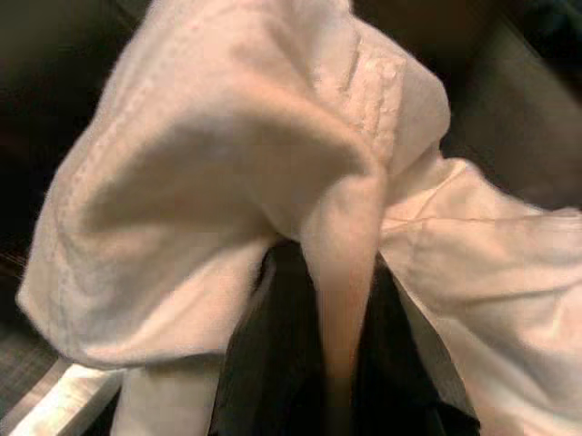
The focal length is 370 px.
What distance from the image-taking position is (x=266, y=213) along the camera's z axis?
0.08 meters

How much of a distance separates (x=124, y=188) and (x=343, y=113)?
46 mm

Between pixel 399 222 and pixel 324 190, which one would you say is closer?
pixel 324 190

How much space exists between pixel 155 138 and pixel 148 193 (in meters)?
0.01

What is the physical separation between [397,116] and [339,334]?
0.06 m

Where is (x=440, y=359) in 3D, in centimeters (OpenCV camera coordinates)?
(2.4, 2.3, 6.1)

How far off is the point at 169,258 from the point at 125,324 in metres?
0.02

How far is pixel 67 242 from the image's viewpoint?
69 mm

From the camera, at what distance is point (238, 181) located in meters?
0.07

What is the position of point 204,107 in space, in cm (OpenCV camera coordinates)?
(-1.4, -1.8, 5.8)

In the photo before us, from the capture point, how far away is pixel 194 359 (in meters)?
0.08

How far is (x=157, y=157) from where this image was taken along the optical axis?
0.203ft

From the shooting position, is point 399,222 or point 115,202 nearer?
point 115,202

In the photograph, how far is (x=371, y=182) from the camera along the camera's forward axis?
62 mm

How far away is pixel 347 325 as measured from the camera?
63mm

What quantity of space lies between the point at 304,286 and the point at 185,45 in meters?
0.05

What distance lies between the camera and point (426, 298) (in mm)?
98

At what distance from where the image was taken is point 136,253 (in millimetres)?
73

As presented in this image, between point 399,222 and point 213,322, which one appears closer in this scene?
point 213,322

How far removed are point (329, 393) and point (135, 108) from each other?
60 mm

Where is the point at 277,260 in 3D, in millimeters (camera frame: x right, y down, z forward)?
(-3, 7, 69)
